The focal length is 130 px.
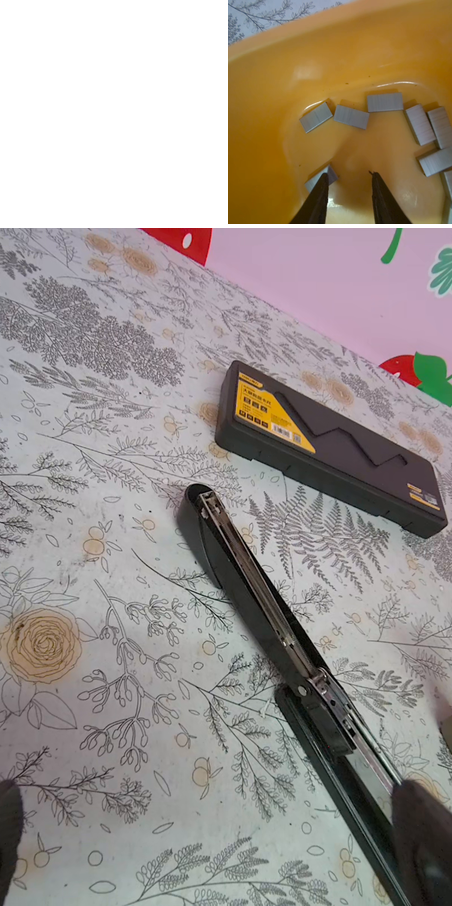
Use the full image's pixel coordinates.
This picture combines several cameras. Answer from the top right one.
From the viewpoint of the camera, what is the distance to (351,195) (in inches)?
4.04

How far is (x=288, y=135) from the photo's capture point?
108 millimetres

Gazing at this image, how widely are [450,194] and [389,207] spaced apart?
0.060m

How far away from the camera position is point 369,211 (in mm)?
100

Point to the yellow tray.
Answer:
(251,116)

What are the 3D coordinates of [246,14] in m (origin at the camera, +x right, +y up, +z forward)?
(-0.090, 0.089, 0.128)

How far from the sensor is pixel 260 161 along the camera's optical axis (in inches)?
3.49

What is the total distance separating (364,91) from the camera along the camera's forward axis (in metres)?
0.099

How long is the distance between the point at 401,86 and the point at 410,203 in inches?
3.33

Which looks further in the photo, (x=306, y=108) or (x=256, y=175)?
(x=306, y=108)

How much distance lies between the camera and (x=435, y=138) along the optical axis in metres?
0.086

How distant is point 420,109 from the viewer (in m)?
0.089

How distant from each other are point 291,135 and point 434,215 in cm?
12.5

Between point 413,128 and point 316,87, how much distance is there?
7.6 centimetres

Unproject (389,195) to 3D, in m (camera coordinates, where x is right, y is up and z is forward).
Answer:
(0.028, -0.044, 0.069)

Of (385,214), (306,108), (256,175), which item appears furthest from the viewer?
(306,108)

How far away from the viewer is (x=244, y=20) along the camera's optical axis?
5.04 inches
